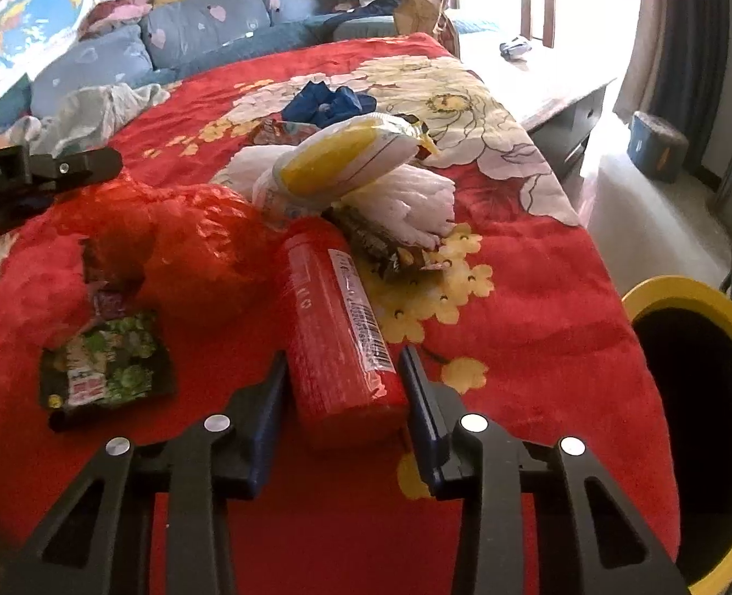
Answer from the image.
(1) Looking at this photo, what's the depth of pixel column 440, row 57? Don't use digits.
Solution: Fifteen inches.
(2) Is pixel column 607, row 290 less than 3 inches from the camera?
Solution: No.
(3) Not the pixel distance, the real one: how far is pixel column 138, row 417 from pixel column 440, row 57? Don't use digits.
Solution: Twenty inches.
(4) What is the distance between the camera and pixel column 138, row 417? Don't use digits.
Solution: Five inches.
(5) the depth at pixel column 363, row 554? Don't use digits.
Solution: Three inches.
(6) I'd like to know the distance between pixel column 375, row 211 and pixel column 607, row 290. Don't use digits.
Solution: Five inches.
